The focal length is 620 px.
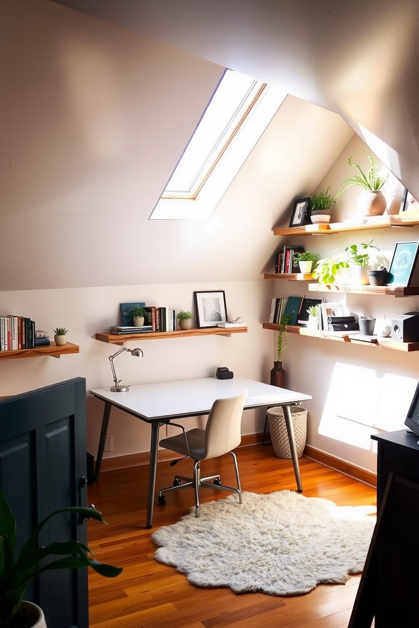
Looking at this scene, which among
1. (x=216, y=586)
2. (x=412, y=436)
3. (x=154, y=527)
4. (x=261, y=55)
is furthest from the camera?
(x=154, y=527)

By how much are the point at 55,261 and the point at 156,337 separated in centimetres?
98

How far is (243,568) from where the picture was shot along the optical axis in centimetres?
332

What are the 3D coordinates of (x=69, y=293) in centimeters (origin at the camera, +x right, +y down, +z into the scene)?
(-105, -15, 468)

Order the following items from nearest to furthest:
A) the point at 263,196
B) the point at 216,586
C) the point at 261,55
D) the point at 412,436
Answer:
the point at 261,55, the point at 412,436, the point at 216,586, the point at 263,196

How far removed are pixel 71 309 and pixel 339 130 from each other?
2.37 metres

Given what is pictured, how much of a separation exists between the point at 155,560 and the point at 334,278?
7.61 ft

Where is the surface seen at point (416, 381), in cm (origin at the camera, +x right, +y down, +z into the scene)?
(138, 45, 417)

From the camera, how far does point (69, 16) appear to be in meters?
2.93

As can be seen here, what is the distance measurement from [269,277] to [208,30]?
327 cm

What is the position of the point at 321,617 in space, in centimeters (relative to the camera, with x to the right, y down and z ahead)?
(52, 142, 291)

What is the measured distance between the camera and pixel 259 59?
7.45 ft

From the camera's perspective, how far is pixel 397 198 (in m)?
4.23

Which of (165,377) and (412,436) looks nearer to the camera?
(412,436)

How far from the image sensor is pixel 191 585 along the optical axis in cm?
320

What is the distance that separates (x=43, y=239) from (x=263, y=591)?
8.46 ft

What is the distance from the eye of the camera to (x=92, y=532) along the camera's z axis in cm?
380

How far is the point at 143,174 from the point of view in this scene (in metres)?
4.02

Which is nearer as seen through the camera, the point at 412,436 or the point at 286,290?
the point at 412,436

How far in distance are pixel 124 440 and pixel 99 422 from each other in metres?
0.27

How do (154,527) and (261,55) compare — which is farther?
(154,527)

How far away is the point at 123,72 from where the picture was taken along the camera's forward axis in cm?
330

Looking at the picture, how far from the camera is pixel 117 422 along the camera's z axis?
195 inches
